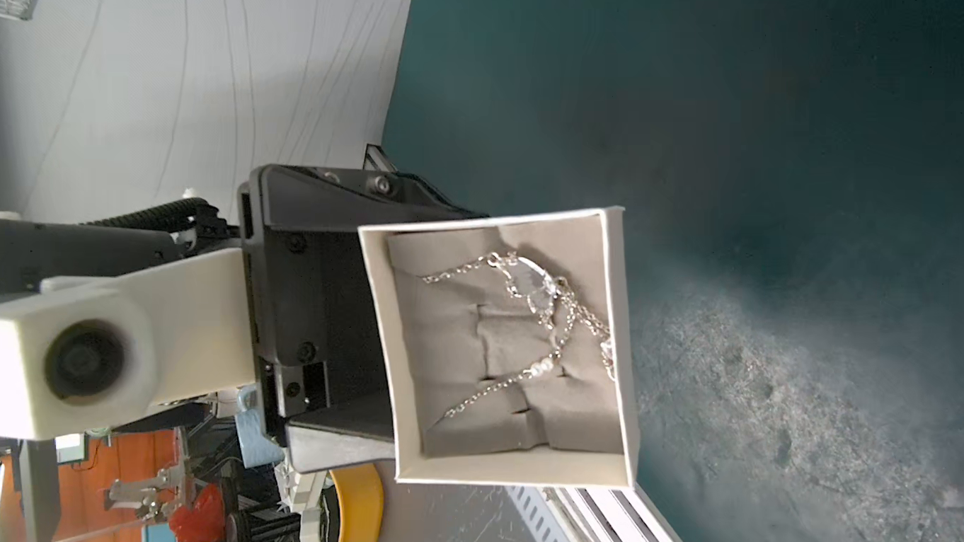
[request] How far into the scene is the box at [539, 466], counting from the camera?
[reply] 14.4 cm.
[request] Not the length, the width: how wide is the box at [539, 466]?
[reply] 7.4 cm.
